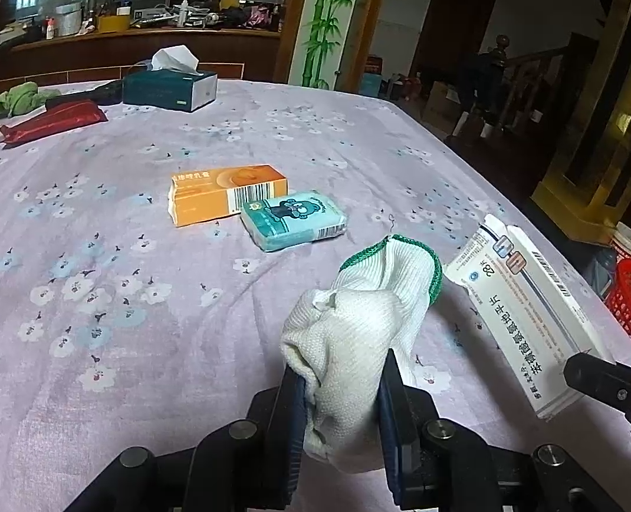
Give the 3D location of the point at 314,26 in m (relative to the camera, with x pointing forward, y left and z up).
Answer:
(1.120, 0.020, 0.824)

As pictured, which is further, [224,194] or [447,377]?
[224,194]

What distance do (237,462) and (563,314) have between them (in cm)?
17.6

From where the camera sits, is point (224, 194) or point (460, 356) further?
point (224, 194)

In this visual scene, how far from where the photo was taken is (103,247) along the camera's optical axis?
25.1 centimetres

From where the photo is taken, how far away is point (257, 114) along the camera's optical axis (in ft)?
1.809

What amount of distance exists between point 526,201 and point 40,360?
259.7 cm

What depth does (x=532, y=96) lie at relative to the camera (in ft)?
8.923

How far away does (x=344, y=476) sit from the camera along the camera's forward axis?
0.496 feet

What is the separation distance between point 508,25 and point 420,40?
1410mm

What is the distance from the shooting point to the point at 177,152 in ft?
1.300

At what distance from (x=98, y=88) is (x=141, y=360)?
0.569 metres

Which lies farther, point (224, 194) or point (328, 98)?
point (328, 98)

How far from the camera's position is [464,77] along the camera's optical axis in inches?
112.27

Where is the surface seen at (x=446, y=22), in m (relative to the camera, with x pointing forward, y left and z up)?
(3.942, -1.704, 3.199)

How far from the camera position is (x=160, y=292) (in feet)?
0.747

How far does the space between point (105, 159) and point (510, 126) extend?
3.518 meters

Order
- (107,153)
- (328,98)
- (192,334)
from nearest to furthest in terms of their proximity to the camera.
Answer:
(192,334) < (107,153) < (328,98)

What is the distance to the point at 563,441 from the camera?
17.1cm

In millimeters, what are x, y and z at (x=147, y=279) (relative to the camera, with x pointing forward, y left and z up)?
(235, 117, -16)

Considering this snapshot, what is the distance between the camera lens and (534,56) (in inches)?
95.23

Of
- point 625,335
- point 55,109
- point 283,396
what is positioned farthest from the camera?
point 55,109

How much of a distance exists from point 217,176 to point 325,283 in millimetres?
143
